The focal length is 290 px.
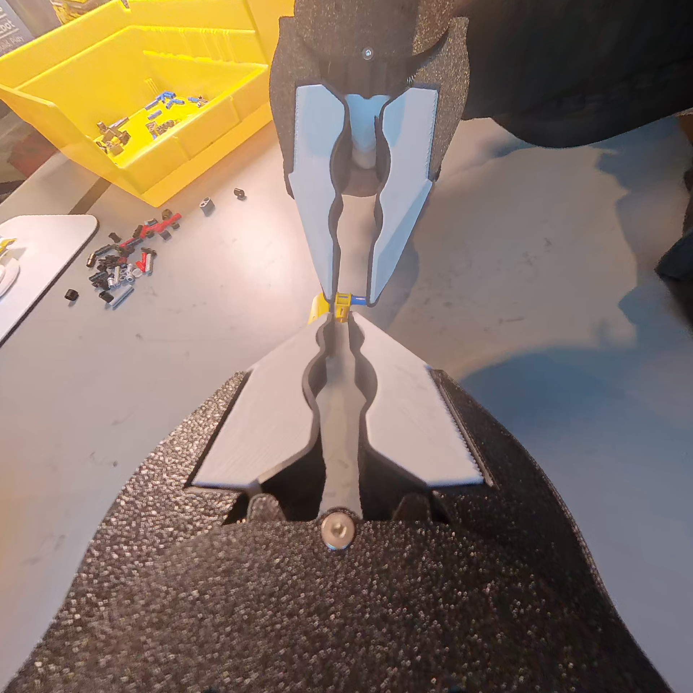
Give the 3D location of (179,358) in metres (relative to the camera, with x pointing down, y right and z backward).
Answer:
(0.009, -0.124, -0.216)

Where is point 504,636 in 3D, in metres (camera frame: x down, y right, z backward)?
(0.041, 0.022, -0.041)

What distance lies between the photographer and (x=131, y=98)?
0.447 meters

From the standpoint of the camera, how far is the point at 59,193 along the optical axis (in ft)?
1.251

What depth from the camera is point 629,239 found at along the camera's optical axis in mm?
193

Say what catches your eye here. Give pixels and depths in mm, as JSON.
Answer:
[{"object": "grey table", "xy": [169, 375], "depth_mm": 210}, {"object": "yellow bin", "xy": [169, 180], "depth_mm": 306}, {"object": "small yellow connector", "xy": [340, 304], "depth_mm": 148}, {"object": "white board", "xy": [45, 243], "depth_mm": 320}]

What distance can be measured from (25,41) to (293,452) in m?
0.647

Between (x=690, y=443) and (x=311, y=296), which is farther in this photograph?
(x=311, y=296)

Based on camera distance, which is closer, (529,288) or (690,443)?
(690,443)

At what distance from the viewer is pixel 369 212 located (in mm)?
254

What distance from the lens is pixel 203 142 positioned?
30.4 centimetres

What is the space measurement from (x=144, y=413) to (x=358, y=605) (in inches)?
8.22

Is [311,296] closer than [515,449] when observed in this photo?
No

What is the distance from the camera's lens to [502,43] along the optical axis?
0.689 feet

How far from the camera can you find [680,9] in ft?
0.624

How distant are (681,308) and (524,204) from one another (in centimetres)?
11.9

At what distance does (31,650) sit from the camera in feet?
0.471

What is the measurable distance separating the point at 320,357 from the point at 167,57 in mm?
557
